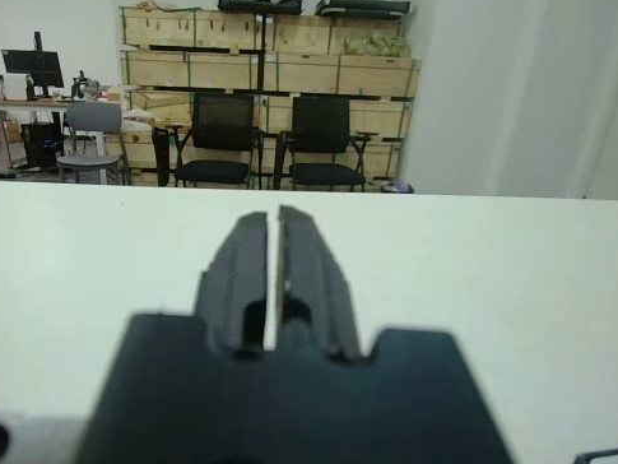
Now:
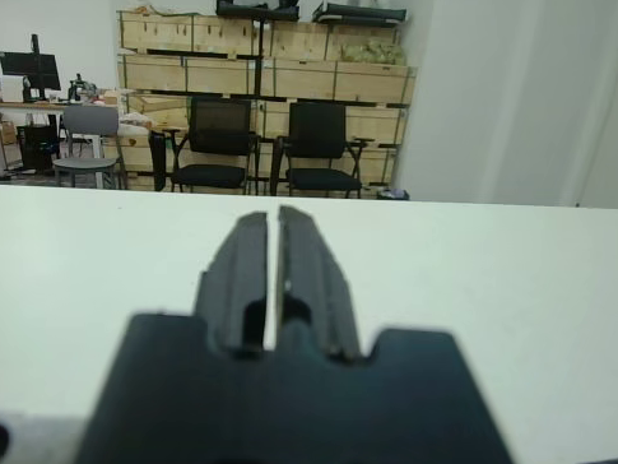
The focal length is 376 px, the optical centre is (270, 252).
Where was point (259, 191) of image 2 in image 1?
[262, 186]
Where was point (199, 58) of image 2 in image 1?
[201, 53]
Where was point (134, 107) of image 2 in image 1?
[137, 104]
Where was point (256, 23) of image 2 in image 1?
[259, 17]
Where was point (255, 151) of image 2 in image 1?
[258, 146]
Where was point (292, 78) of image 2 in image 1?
[295, 72]
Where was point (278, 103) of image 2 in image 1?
[281, 98]
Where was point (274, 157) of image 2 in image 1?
[277, 152]
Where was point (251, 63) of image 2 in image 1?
[254, 57]
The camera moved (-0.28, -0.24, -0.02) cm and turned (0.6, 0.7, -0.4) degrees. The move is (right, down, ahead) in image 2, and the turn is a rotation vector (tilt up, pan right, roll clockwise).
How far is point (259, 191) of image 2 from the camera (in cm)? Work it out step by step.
Match in image 1: (262, 186)
Lens distortion: small
Without the rotation = (262, 186) rotated by (-0.6, -0.7, 0.4) degrees = (258, 190)
Disparity in x = 258 - 259 = -1 px, too small to triangulate
Estimated depth ≈ 299.5 cm
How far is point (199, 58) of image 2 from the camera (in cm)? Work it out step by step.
Match in image 1: (201, 53)
Lens distortion: small
Without the rotation = (201, 53) rotated by (-0.6, -0.7, 0.4) degrees = (198, 57)
Disparity in x = 198 - 199 = -1 px, too small to triangulate
Estimated depth ≈ 285.3 cm
